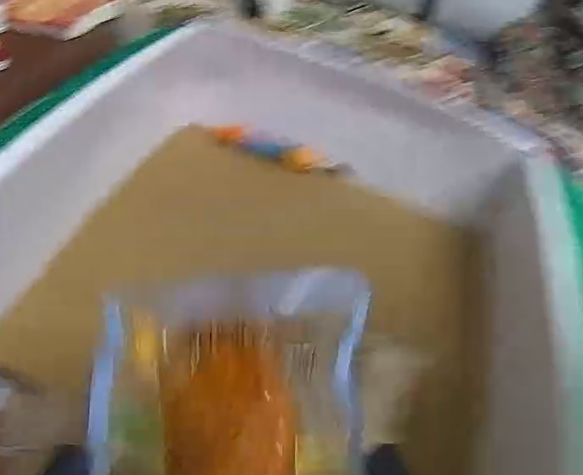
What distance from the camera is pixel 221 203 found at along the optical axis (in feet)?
1.307

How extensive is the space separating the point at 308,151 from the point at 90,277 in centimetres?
22.2

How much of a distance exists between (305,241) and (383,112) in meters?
0.125

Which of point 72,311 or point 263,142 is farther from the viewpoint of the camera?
point 263,142

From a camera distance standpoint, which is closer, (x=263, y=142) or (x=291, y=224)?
(x=291, y=224)

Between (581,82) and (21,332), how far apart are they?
49.31 inches

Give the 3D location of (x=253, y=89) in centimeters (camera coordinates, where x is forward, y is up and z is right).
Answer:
(43.3, 12.6, -2.9)

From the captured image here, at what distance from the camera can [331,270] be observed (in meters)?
0.373

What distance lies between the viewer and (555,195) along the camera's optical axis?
0.354 m

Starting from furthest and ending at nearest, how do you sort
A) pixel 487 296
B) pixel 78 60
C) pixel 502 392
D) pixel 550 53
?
pixel 550 53, pixel 78 60, pixel 487 296, pixel 502 392

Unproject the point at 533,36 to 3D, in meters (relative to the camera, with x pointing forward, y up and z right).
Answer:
(1.075, 0.483, 0.571)

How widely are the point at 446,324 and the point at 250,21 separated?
0.755 metres

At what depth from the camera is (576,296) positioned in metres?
0.272

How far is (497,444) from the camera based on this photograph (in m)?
0.265

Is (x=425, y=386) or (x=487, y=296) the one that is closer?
(x=425, y=386)

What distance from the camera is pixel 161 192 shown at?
15.39 inches

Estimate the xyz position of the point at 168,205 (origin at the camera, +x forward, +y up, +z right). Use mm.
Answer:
(383, 25, -90)

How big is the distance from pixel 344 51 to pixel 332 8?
0.828 ft

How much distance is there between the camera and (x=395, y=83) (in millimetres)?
401

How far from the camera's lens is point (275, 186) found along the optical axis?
43.0cm

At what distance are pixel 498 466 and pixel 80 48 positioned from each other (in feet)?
2.598

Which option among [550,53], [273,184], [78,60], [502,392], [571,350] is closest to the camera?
[571,350]

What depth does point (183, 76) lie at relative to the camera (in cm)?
42.2
